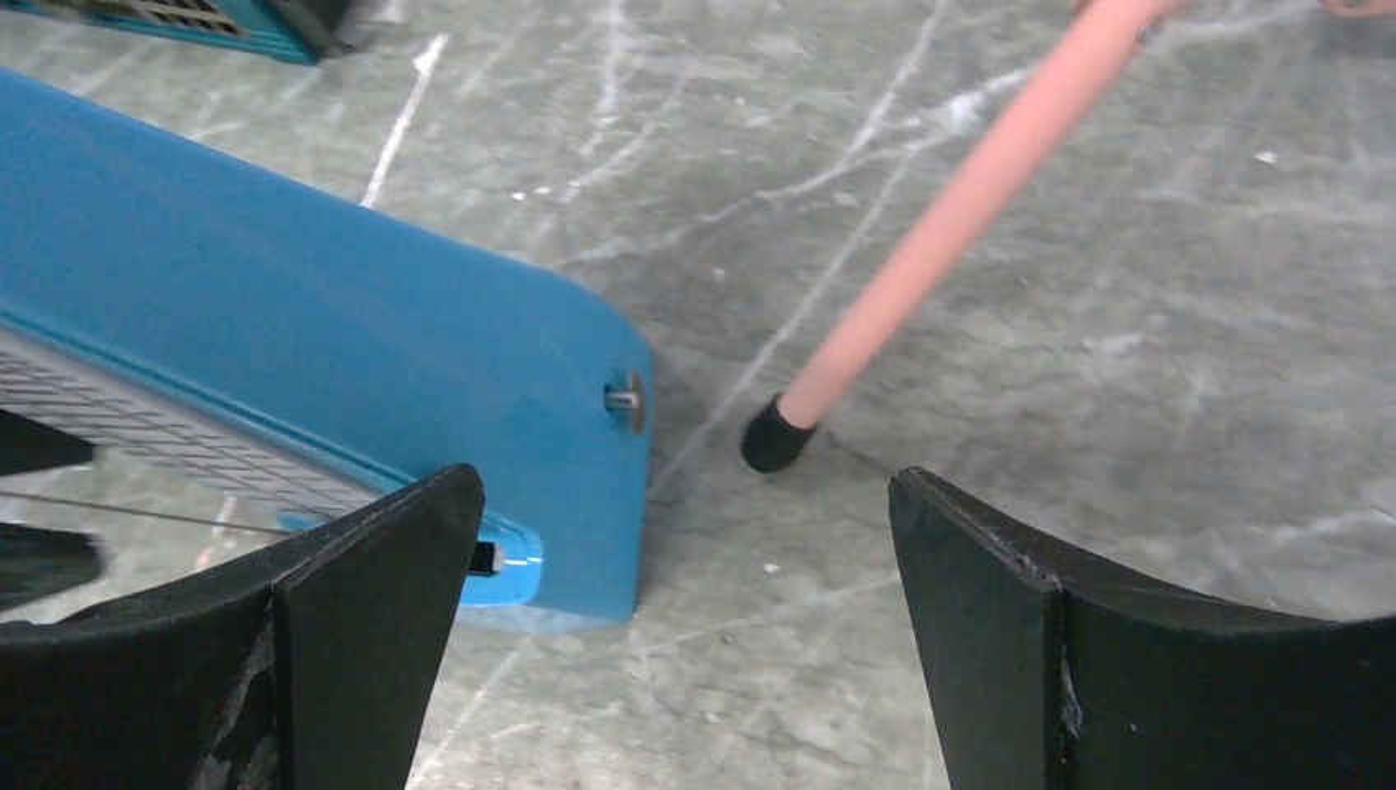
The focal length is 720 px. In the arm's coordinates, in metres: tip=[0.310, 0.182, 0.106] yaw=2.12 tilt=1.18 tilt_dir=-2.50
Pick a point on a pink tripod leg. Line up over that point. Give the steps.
Pink tripod leg: pixel (963, 206)
Going straight down, the gripper lands at: (755, 531)
Error right in the image ≈ 0.063 m
Error up in the image ≈ 0.061 m
Image right, in the arm's axes = (cos(yaw), sin(yaw)) = (cos(2.12), sin(2.12)) = (-0.522, 0.853)
Image up, in the arm's axes = (-sin(yaw), cos(yaw)) = (-0.853, -0.522)
Move = error right × image right + error up × image up = 0.063 × (-0.522, 0.853) + 0.061 × (-0.853, -0.522) = (-0.085, 0.022) m
New position = tip + move = (0.310, 0.182) + (-0.085, 0.022) = (0.225, 0.204) m
Distance to move = √((-0.085)² + 0.022²) = 0.088 m
Lined up before the move (within 0.02 m)? 0.088 ≥ 0.02, so no
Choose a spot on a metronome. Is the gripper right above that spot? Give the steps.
Metronome: pixel (330, 362)
Going straight down, the gripper lands at: (755, 531)
Error right in the image ≈ -0.059 m
Error up in the image ≈ 0.019 m
Image right, in the arm's axes = (cos(yaw), sin(yaw)) = (cos(2.12), sin(2.12)) = (-0.522, 0.853)
Image up, in the arm's axes = (-sin(yaw), cos(yaw)) = (-0.853, -0.522)
Move = error right × image right + error up × image up = -0.059 × (-0.522, 0.853) + 0.019 × (-0.853, -0.522) = (0.015, -0.060) m
New position = tip + move = (0.310, 0.182) + (0.015, -0.060) = (0.325, 0.122) m
Distance to move = √(0.015² + (-0.060)²) = 0.062 m
Lined up (within 0.02 m)? 0.062 ≥ 0.02, so no
